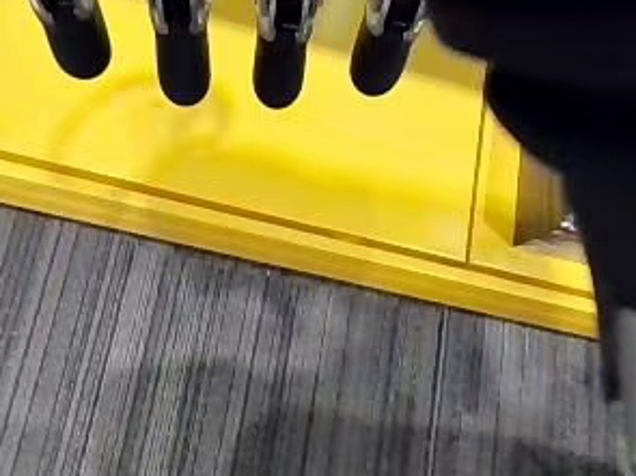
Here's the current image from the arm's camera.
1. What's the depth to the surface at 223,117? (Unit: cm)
Around 42.9 cm
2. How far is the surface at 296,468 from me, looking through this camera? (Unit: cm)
Around 56.9 cm
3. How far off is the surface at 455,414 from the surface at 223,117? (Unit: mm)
Around 352 mm
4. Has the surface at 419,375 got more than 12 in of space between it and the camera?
Yes
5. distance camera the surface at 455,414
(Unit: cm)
Around 61.6 cm
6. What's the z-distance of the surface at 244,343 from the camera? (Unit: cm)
Around 58.6 cm
